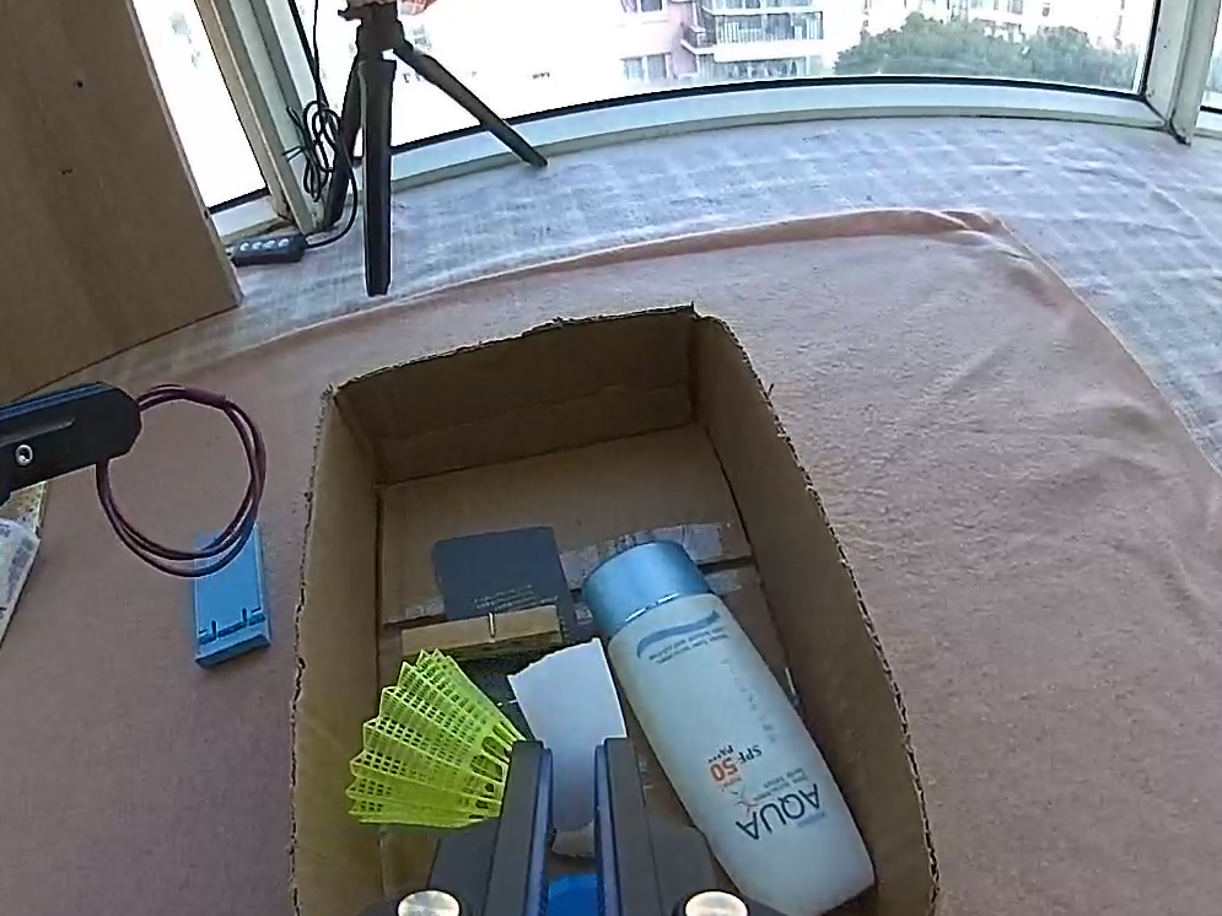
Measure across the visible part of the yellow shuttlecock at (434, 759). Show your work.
True size ≈ 5.2 cm
Edges: (411, 827), (464, 673)
Size in pixels = √((464 - 411)² + (827 - 673)²) = 163 px
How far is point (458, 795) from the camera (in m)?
0.220
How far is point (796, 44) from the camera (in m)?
0.525
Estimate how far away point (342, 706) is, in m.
0.251
